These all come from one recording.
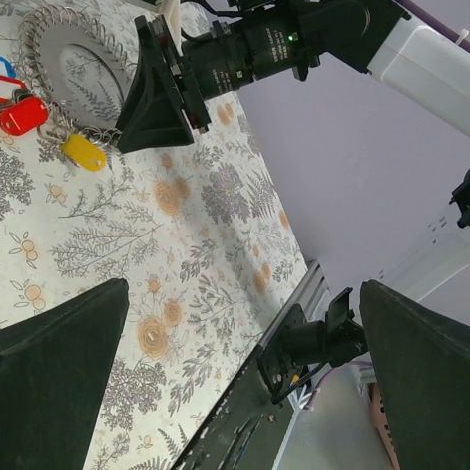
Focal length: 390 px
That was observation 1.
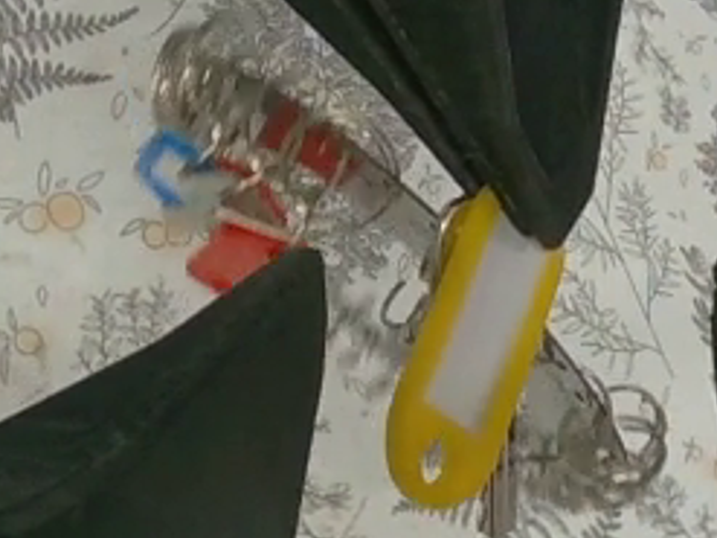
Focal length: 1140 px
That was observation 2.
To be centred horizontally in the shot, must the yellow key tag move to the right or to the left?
left
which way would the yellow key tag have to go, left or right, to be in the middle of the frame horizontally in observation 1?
right
